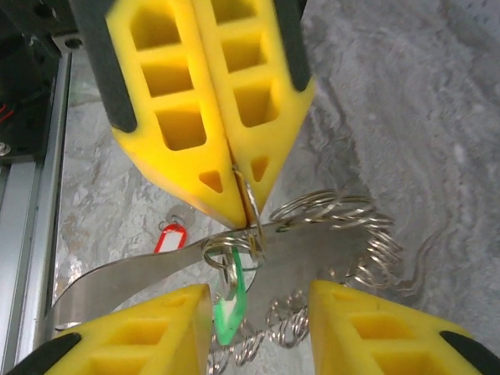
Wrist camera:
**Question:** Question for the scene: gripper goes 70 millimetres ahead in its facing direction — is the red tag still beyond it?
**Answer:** Yes.

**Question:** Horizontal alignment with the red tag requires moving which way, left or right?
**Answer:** I'm going with left.

